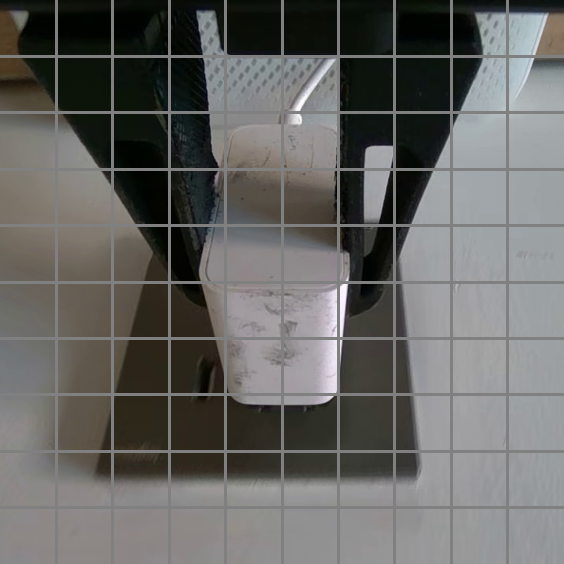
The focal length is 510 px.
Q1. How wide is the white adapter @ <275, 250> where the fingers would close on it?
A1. approximately 3.0 cm

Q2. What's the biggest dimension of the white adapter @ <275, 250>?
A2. approximately 7.4 cm

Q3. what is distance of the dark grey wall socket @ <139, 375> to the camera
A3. approximately 15.8 cm

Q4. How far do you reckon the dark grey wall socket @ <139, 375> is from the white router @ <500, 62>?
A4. approximately 19.0 cm

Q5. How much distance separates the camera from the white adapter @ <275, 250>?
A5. approximately 10.3 cm

